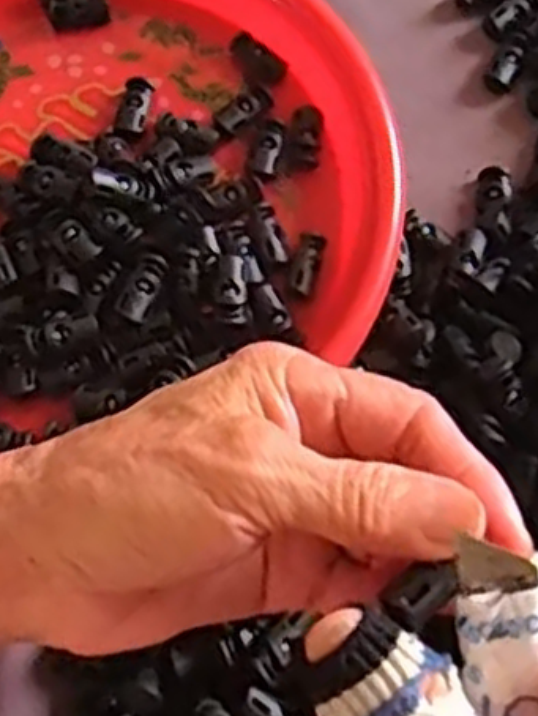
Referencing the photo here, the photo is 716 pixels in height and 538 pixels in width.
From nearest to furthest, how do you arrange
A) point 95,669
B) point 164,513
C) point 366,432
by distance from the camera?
point 164,513
point 366,432
point 95,669

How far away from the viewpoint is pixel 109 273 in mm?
395

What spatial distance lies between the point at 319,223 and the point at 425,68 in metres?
0.09

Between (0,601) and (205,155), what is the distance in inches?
8.36

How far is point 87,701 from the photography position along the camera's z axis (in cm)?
35.9

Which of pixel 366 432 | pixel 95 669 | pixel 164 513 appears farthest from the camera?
pixel 95 669

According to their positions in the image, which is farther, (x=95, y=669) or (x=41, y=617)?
(x=95, y=669)

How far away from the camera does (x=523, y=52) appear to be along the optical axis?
43.2 centimetres

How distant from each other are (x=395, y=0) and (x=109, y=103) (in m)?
0.14

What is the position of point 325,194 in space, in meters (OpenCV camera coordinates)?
(0.024, -0.069, 0.421)

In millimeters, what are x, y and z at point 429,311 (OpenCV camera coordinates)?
(62, -19, 391)

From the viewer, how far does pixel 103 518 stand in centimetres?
23.8

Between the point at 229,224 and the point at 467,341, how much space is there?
104 mm

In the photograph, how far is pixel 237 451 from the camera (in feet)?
0.77

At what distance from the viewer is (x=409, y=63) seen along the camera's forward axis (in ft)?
1.45

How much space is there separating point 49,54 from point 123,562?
0.900 ft

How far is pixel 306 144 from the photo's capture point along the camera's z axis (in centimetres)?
41.6

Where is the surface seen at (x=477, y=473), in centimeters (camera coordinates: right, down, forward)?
(5.0, 2.7, 25.4)

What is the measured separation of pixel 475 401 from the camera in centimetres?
36.5

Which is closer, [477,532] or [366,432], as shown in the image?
[477,532]

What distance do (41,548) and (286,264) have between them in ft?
0.61

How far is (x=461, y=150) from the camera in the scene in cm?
42.6
